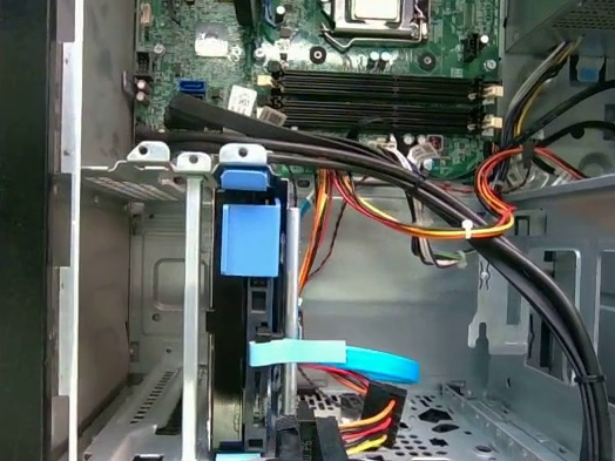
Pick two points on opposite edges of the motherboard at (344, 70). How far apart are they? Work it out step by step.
True size ≈ 24.4 cm
Opposite edges: (135, 67), (498, 73)
Apparent size = sqrt((498 - 135)^2 + (73 - 67)^2) = 363 px
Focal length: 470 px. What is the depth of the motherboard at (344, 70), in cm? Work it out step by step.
Depth = focal length * true size / apparent size = 470 * 24.4 / 363 = 31.6 cm
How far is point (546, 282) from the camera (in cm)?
21.7
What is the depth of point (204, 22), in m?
0.306
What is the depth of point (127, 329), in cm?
31.1
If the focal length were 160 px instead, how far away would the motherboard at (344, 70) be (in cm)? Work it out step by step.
Depth = focal length * true size / apparent size = 160 * 24.4 / 363 = 10.8 cm
